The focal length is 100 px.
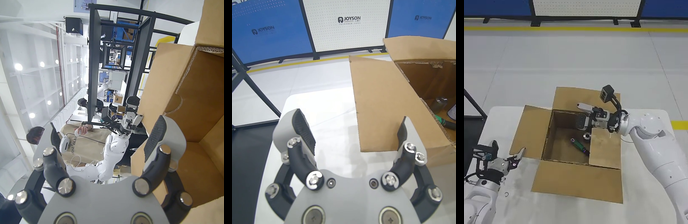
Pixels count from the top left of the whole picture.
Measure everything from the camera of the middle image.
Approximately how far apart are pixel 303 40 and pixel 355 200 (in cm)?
241.5

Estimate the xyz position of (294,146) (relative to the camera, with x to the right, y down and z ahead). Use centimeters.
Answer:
(-3.8, 2.6, 8.0)

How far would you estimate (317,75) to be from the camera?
5.743 feet

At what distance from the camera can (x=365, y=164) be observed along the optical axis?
255 millimetres

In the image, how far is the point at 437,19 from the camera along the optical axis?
1.77 m

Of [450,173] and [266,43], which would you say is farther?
[266,43]

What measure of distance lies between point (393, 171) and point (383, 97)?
123 mm

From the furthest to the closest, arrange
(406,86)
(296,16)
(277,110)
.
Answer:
(296,16), (277,110), (406,86)

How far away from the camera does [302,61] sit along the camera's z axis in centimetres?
209.9

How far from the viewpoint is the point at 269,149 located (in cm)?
56.7

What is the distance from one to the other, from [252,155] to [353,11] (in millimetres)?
2359

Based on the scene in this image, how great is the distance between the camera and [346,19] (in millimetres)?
1725

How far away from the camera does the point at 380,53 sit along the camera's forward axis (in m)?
2.14

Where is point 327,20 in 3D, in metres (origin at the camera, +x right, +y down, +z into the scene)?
(-0.299, -1.596, 1.703)

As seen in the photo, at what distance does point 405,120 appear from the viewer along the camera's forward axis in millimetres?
105

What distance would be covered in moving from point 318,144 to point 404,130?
0.26 m

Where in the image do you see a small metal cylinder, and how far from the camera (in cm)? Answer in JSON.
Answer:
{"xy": [440, 104], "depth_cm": 28.3}
